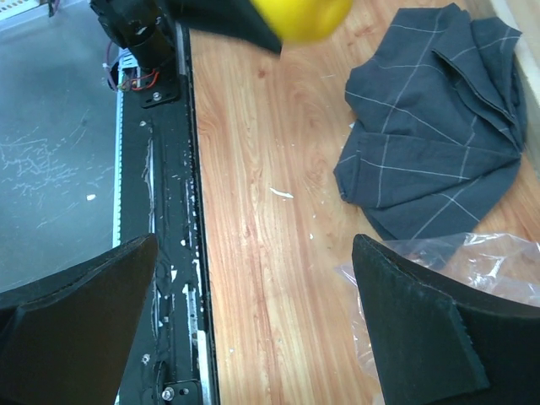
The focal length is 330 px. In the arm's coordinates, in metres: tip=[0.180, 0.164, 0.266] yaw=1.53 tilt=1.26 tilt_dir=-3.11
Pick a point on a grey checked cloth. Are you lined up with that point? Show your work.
Grey checked cloth: at (430, 158)
Spot straight below the gripper: (307, 298)
Offset right in the picture ≈ 0.152 m
Offset up in the picture ≈ 0.150 m
Picture right, in the arm's axes = (cos(yaw), sin(yaw)) = (cos(1.53), sin(1.53)) = (0.041, 0.999)
Picture up, in the arm's axes = (-sin(yaw), cos(yaw)) = (-0.999, 0.041)
Move = offset right * picture right + offset up * picture up = 0.152 * (0.041, 0.999) + 0.150 * (-0.999, 0.041) = (-0.144, 0.158) m
New position = tip + move = (0.180, 0.164) + (-0.144, 0.158) = (0.036, 0.322) m
Length of the move = sqrt((-0.144)^2 + 0.158^2) = 0.214 m
Lined up (within 0.02 m)? 0.214 >= 0.02, so no
